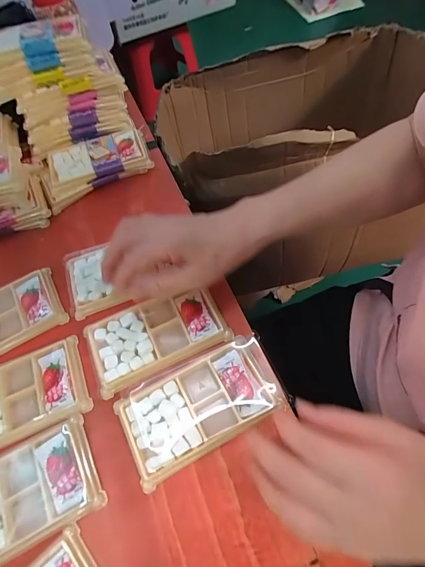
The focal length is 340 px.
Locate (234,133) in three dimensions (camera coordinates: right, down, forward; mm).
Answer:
(55, -376, 848)

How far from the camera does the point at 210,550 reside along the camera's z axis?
0.259m

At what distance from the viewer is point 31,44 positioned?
390mm

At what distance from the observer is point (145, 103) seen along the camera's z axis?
1.568 metres

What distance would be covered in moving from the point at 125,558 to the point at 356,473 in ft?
0.632

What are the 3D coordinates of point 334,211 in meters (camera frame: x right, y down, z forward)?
(0.116, -0.069, 0.321)

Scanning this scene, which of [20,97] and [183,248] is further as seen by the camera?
[20,97]

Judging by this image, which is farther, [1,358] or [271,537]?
[1,358]

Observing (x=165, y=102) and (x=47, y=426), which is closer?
(x=47, y=426)

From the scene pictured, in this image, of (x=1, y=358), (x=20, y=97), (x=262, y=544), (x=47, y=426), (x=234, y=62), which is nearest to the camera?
(x=262, y=544)

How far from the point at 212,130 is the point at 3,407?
0.728 m

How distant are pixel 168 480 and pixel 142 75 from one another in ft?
5.191

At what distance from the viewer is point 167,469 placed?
0.282 meters

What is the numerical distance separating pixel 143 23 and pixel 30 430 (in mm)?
1431

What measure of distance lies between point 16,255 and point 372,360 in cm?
43.8

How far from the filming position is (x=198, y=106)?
0.767 metres

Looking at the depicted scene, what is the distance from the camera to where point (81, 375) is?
13.06 inches

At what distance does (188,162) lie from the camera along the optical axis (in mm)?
456

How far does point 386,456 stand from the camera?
0.205 metres

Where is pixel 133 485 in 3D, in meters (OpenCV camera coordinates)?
(-0.068, 0.172, 0.288)

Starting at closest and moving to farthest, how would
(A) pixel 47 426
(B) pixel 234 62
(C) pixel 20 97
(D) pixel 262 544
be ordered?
(D) pixel 262 544
(A) pixel 47 426
(C) pixel 20 97
(B) pixel 234 62

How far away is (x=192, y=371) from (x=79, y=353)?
119 mm

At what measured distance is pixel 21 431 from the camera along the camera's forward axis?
12.17 inches
